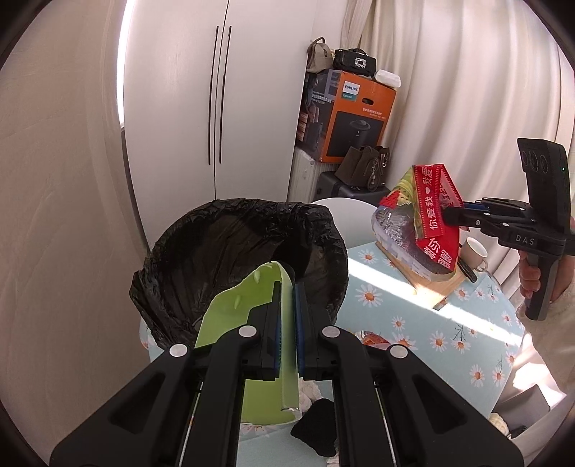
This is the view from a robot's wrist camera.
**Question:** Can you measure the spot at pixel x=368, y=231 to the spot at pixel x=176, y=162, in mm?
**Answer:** About 1014mm.

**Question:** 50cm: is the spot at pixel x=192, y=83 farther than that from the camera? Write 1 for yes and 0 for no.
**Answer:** 1

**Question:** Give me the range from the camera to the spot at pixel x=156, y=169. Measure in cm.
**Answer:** That's 101.8cm.

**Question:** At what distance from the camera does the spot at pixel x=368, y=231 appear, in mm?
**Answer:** 639mm from the camera.

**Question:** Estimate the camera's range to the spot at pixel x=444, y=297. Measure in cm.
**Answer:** About 43.9cm from the camera.

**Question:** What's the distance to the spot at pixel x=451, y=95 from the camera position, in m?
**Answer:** The camera is 0.701m from the spot at pixel x=451, y=95.

